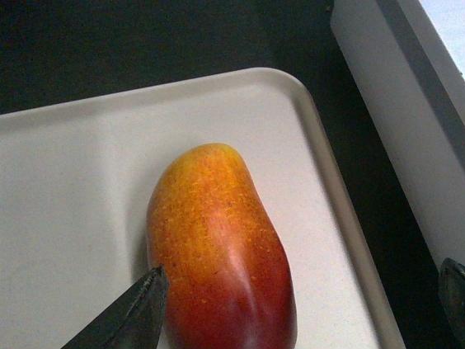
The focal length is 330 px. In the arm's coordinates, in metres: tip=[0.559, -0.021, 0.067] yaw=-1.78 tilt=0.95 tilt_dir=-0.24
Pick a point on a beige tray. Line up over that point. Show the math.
Beige tray: pixel (67, 207)
Spot straight below the gripper: (291, 298)
Offset right in the picture ≈ -0.127 m
Offset up in the picture ≈ 0.060 m
Picture right, in the arm's axes = (cos(yaw), sin(yaw)) = (cos(-1.78), sin(-1.78)) = (-0.208, -0.978)
Picture up, in the arm's axes = (-sin(yaw), cos(yaw)) = (0.978, -0.208)
Move = offset right * picture right + offset up * picture up = -0.127 * (-0.208, -0.978) + 0.060 * (0.978, -0.208) = (0.085, 0.112) m
New position = tip + move = (0.559, -0.021) + (0.085, 0.112) = (0.644, 0.091) m
Length of the move = sqrt(0.085^2 + 0.112^2) = 0.141 m
Lined up to begin with (within 0.02 m)? 0.141 >= 0.02, so no
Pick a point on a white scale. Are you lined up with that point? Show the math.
White scale: pixel (429, 141)
Spot straight below the gripper: (291, 298)
Offset right in the picture ≈ 0.066 m
Offset up in the picture ≈ 0.067 m
Picture right, in the arm's axes = (cos(yaw), sin(yaw)) = (cos(-1.78), sin(-1.78)) = (-0.208, -0.978)
Picture up, in the arm's axes = (-sin(yaw), cos(yaw)) = (0.978, -0.208)
Move = offset right * picture right + offset up * picture up = 0.066 * (-0.208, -0.978) + 0.067 * (0.978, -0.208) = (0.052, -0.078) m
New position = tip + move = (0.559, -0.021) + (0.052, -0.078) = (0.611, -0.099) m
Length of the move = sqrt(0.052^2 + (-0.078)^2) = 0.094 m
Lined up (within 0.02 m)? 0.094 >= 0.02, so no
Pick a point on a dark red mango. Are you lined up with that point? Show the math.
Dark red mango: pixel (218, 265)
Spot straight below the gripper: (291, 298)
Offset right in the picture ≈ -0.029 m
Offset up in the picture ≈ 0.010 m
Picture right, in the arm's axes = (cos(yaw), sin(yaw)) = (cos(-1.78), sin(-1.78)) = (-0.208, -0.978)
Picture up, in the arm's axes = (-sin(yaw), cos(yaw)) = (0.978, -0.208)
Move = offset right * picture right + offset up * picture up = -0.029 * (-0.208, -0.978) + 0.010 * (0.978, -0.208) = (0.016, 0.026) m
New position = tip + move = (0.559, -0.021) + (0.016, 0.026) = (0.575, 0.005) m
Length of the move = sqrt(0.016^2 + 0.026^2) = 0.031 m
Lined up (within 0.02 m)? 0.031 >= 0.02, so no
